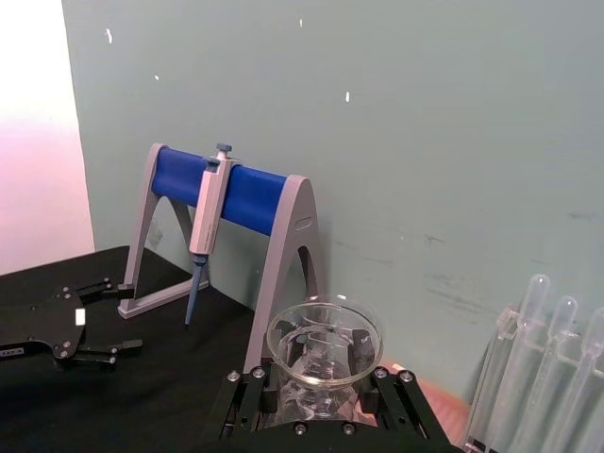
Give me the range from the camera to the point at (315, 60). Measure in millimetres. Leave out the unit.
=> 457
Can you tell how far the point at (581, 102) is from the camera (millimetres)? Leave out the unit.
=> 298
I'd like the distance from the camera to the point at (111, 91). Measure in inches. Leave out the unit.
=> 32.1
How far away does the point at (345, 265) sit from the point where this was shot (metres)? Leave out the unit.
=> 0.495
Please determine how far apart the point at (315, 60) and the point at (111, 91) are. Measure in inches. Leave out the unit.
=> 22.5
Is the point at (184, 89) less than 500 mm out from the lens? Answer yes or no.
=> No
